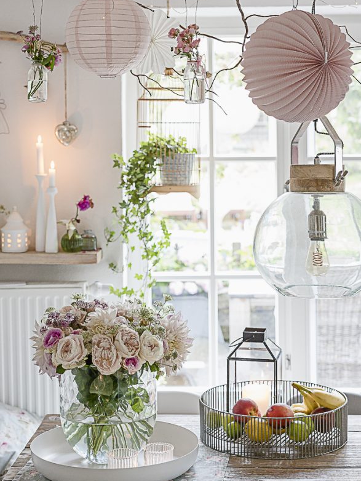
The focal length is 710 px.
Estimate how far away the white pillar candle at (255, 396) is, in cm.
214.6
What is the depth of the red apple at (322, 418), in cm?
190.5
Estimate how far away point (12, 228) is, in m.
3.109
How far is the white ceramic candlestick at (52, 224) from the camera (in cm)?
311.3
